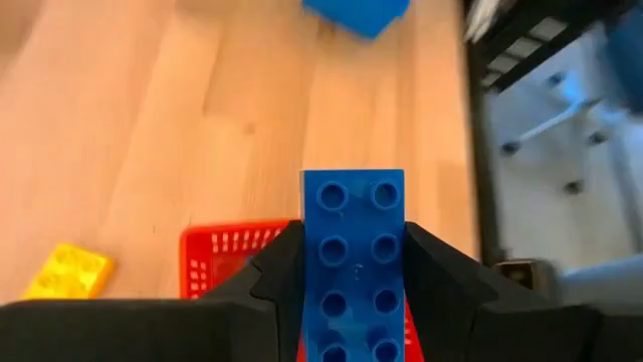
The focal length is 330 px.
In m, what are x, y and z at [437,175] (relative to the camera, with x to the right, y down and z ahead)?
(0.122, -0.009, 0.351)

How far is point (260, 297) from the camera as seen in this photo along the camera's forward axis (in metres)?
0.061

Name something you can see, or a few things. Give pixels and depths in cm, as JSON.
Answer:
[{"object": "blue brick", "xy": [354, 265], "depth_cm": 9.9}, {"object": "yellow brick", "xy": [66, 272], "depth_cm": 21.1}]

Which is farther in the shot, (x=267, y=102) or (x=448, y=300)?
(x=267, y=102)

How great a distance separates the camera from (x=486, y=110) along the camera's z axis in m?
0.407

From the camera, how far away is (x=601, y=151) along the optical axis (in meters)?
1.581

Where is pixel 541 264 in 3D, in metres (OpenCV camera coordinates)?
(0.190, 0.071, 0.282)

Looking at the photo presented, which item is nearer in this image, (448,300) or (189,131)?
(448,300)

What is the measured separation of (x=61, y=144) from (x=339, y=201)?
25.3cm

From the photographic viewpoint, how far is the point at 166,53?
28.9 cm

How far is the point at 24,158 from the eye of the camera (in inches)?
9.23

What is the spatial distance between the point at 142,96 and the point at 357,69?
0.695ft

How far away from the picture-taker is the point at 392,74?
1.207 feet

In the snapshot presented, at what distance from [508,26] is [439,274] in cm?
59.2

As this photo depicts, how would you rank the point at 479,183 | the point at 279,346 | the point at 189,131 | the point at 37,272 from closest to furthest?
the point at 279,346, the point at 37,272, the point at 189,131, the point at 479,183

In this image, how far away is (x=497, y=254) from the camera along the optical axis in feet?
1.098

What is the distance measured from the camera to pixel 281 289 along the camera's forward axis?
6.8 centimetres

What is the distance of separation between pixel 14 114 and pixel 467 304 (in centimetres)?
32.4
